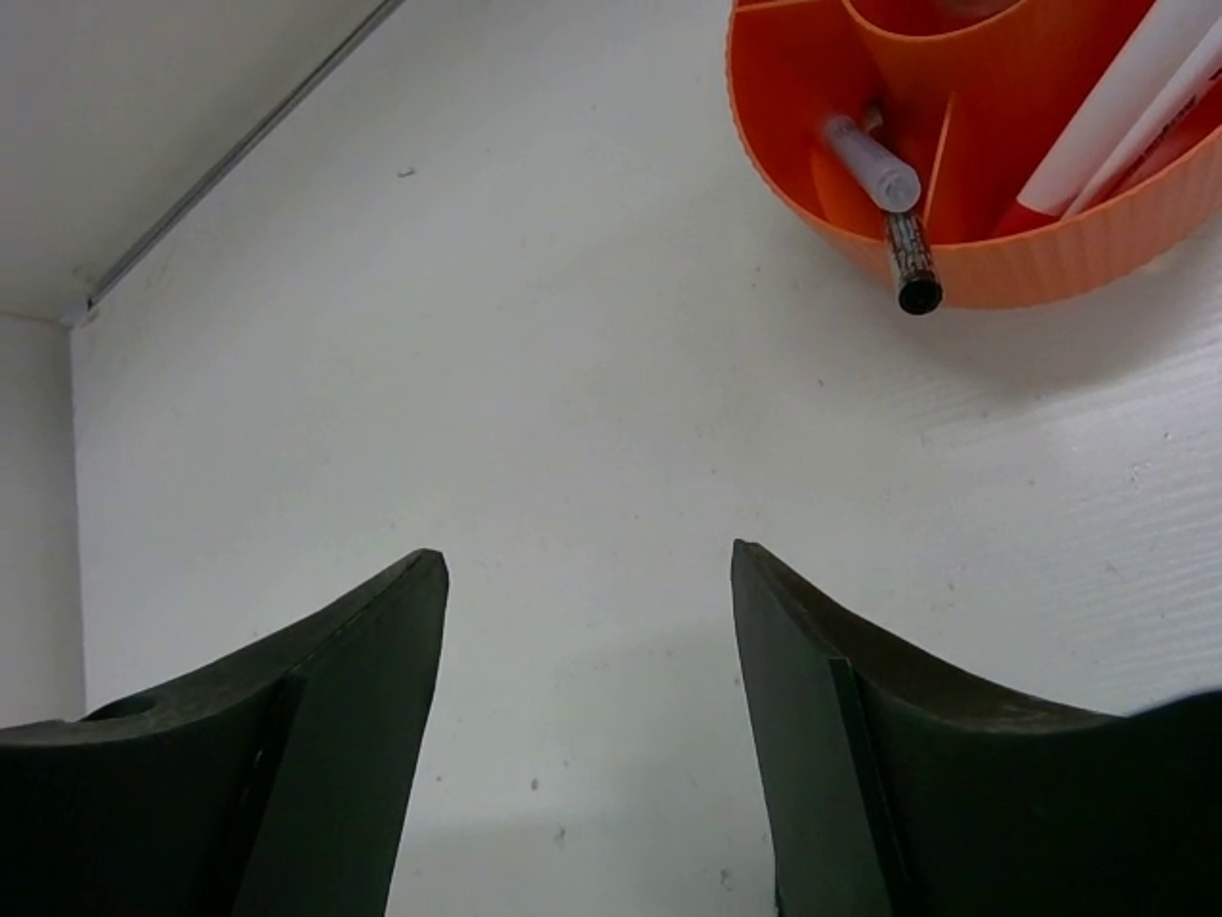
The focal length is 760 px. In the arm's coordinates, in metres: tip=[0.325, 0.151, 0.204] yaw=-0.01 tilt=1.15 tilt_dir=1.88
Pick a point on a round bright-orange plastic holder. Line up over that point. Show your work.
Round bright-orange plastic holder: at (1032, 277)
Where the gripper would land: (875, 574)
Error right in the picture ≈ 0.071 m
Error up in the picture ≈ 0.081 m
Picture right, in the arm's axes = (cos(yaw), sin(yaw)) = (cos(-0.01), sin(-0.01)) = (1.000, -0.010)
Picture up, in the arm's axes = (-sin(yaw), cos(yaw)) = (0.010, 1.000)
Move = error right × picture right + error up × picture up = 0.071 × (1.000, -0.010) + 0.081 × (0.010, 1.000) = (0.072, 0.080) m
Target = tip + move = (0.325, 0.151) + (0.072, 0.080) = (0.397, 0.231) m
Length of the move = √(0.072² + 0.080²) = 0.108 m
Lined up before moving (within 0.02 m)? 0.108 ≥ 0.02, so no
